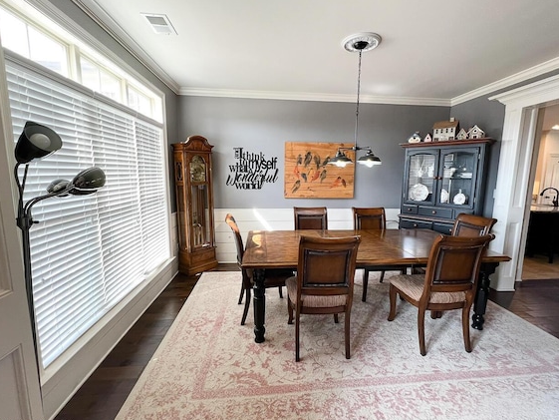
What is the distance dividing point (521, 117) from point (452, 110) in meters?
1.24

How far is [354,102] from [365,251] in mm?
2724

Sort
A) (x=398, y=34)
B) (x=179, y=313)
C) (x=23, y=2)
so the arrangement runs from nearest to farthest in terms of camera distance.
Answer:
(x=23, y=2) < (x=398, y=34) < (x=179, y=313)

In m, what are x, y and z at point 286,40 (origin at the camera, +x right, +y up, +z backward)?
(0.07, 1.54, -2.33)

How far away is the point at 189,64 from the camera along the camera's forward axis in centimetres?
296

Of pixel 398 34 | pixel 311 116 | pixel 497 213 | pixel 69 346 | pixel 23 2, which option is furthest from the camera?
pixel 311 116

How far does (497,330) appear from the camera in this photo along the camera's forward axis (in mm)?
2302

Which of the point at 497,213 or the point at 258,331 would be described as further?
the point at 497,213

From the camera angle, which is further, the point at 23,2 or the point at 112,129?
the point at 112,129

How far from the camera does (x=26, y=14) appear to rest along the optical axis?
1.57 meters

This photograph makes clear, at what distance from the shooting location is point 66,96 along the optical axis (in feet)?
5.72

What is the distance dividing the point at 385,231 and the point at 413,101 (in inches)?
94.1

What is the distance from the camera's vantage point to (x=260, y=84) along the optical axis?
3.55 metres

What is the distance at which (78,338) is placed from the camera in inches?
72.4

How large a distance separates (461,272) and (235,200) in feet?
10.2

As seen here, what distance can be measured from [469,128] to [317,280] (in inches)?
138

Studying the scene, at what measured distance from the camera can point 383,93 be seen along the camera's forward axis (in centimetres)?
380

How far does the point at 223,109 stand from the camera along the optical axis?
3.91 m

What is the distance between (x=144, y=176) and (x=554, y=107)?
5752 mm

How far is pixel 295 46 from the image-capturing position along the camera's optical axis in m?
2.44

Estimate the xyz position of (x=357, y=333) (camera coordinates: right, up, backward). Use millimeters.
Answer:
(709, -1117, -2306)

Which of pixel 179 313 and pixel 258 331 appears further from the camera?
pixel 179 313

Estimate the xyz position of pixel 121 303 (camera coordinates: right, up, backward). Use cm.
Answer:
(-139, -82, -234)
